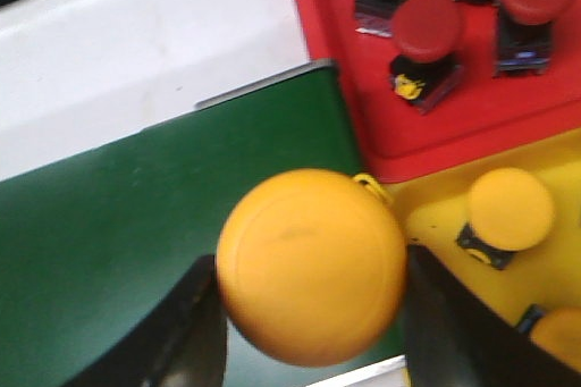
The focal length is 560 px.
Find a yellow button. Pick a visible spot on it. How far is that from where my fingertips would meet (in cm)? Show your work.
Where the fingertips would meet: pixel (320, 295), depth ≈ 11.7 cm
Yellow button: pixel (311, 252), depth ≈ 10.4 cm
Ahead = object depth − fingertip depth = 10.4 − 11.7 = -1.3 cm
Right of the fingertips ≈ -0.2 cm
Down from the fingertips ≈ -1.2 cm
Straight-line distance = √(ahead² + right² + down²) = √((-1.3)² + (-0.2)² + (-1.2)²) = 1.8 cm
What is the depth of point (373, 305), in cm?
10.1
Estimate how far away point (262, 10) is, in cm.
40.2
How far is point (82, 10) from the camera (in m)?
0.428
